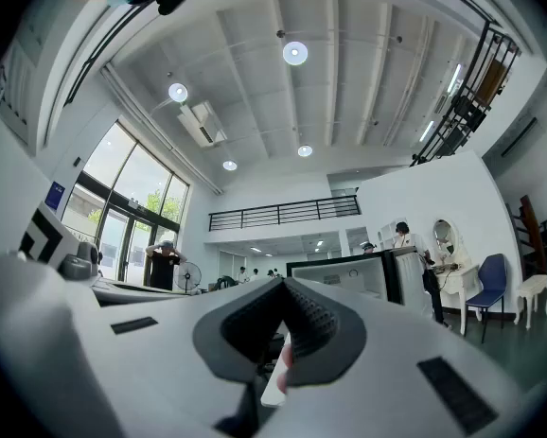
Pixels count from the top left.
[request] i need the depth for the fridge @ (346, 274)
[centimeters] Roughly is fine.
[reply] It's 68 cm away.
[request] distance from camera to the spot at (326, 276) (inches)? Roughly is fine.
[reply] It's about 28 in away.
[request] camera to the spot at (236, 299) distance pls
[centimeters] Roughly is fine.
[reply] 7 cm or so.
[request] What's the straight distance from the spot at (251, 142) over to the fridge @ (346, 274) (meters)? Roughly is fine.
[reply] roughly 5.44 m
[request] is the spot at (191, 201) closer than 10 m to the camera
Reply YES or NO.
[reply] YES
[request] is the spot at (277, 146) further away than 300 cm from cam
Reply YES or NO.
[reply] YES
